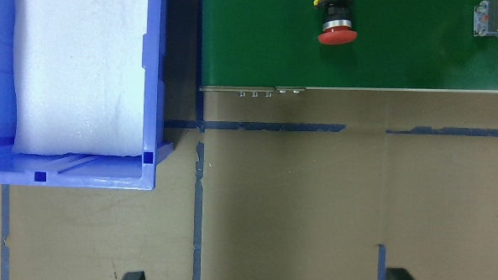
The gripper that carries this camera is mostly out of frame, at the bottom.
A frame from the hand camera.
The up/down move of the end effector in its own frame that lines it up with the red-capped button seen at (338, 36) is 13.4 cm up.
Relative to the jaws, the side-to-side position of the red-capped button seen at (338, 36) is 9.3 cm right.
